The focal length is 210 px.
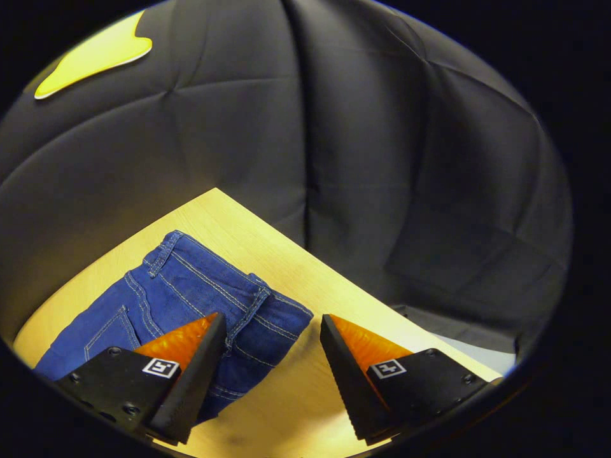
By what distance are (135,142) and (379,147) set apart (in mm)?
485

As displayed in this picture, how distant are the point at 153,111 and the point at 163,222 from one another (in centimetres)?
22.4

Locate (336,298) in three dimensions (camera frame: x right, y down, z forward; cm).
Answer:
(3.7, 8.7, 21.6)

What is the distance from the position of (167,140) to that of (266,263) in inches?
10.51

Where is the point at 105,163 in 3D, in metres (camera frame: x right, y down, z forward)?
(-0.279, -0.114, 0.170)

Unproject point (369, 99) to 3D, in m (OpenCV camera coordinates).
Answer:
(0.158, -0.320, 0.350)

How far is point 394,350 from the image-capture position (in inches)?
3.29

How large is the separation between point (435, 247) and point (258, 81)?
2.038ft

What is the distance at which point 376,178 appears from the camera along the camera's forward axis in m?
0.481

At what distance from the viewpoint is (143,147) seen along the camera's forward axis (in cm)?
21.1

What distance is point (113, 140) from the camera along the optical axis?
0.523ft

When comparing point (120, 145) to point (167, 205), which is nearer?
point (120, 145)

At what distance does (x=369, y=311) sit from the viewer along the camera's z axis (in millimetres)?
202

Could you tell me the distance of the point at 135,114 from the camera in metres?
0.163

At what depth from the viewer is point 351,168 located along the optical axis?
1.600 ft

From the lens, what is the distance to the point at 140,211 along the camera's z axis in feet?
0.887

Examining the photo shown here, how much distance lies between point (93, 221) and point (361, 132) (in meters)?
0.577

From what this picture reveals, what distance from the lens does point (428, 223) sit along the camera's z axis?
47.9cm

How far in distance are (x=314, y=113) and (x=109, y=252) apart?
55.9 centimetres
